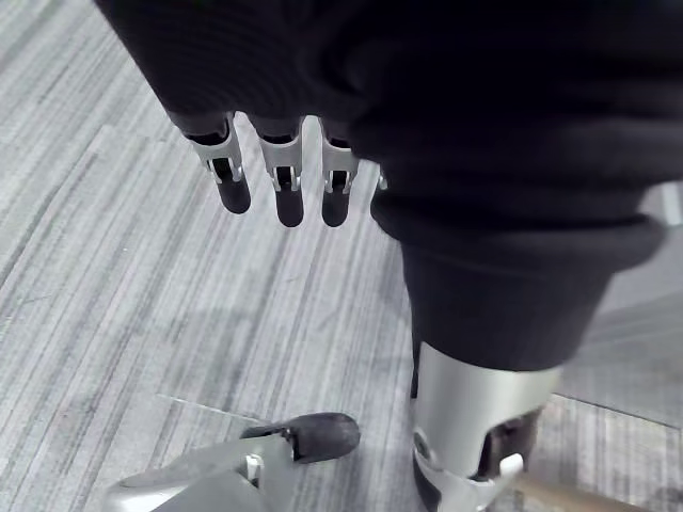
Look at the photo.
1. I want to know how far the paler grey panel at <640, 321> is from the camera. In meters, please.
approx. 0.260 meters
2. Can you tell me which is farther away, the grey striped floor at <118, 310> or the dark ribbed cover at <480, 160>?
the grey striped floor
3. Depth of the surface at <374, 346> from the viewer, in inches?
approx. 22.2 inches
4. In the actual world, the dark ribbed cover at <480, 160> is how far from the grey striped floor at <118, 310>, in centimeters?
approx. 62.6 centimeters
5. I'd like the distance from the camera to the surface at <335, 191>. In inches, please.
approx. 6.5 inches
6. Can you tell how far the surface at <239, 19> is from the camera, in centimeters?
approx. 4.7 centimeters
